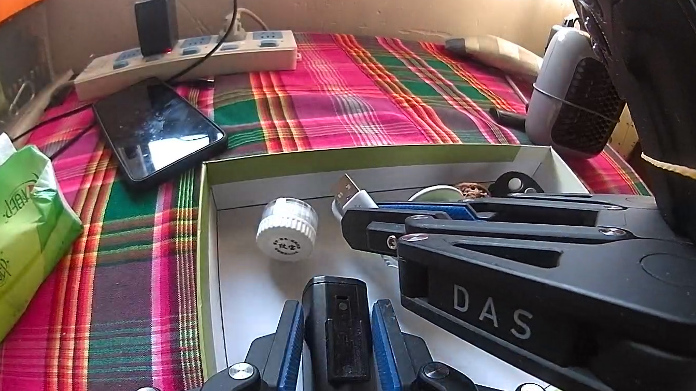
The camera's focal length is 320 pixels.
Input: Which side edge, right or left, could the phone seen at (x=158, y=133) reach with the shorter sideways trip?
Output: Left
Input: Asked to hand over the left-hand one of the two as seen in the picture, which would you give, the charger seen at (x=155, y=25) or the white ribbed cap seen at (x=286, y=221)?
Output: The charger
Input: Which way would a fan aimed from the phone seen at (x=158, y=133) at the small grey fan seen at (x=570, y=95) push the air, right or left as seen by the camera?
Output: Right
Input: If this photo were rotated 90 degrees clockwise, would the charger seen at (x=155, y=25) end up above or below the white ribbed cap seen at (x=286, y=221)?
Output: Above
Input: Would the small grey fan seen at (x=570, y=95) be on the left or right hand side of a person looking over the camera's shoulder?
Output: Right
